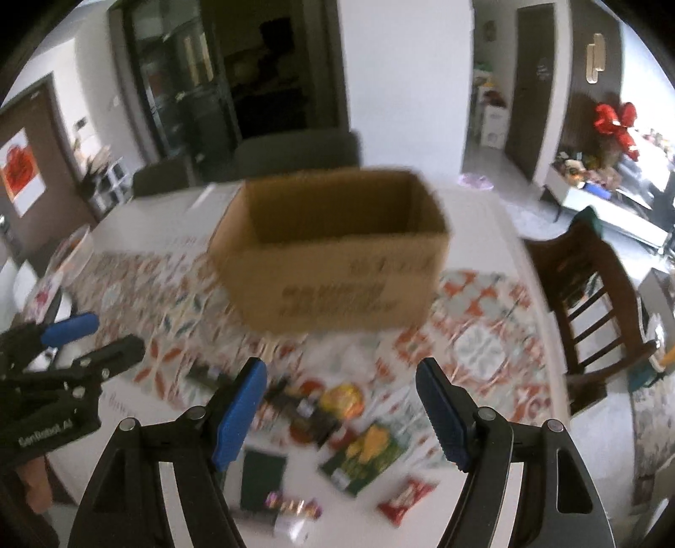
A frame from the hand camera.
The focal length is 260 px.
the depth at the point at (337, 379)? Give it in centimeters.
Roughly 29.5 cm.
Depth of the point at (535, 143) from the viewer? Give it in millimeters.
The point at (535, 143) sits about 1768 mm away.
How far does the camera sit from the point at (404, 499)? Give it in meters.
Its depth is about 0.184 m.
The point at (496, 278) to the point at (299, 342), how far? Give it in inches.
About 12.6 in, straight-line.
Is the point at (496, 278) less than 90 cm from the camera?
Yes
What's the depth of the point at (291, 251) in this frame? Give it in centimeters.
Looks like 21.8 cm.
